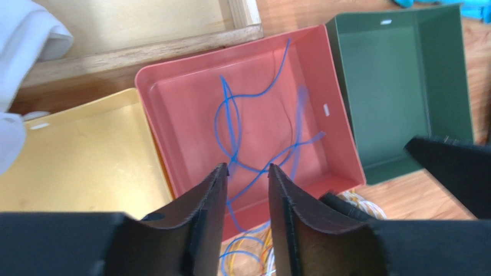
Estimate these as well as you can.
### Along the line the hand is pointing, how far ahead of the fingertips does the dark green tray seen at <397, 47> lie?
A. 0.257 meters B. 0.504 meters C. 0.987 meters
A.

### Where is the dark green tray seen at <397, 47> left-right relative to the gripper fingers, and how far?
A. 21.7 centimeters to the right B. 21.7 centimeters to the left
A.

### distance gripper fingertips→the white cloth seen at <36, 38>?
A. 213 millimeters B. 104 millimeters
A.

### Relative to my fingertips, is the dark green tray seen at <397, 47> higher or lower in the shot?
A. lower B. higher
B.

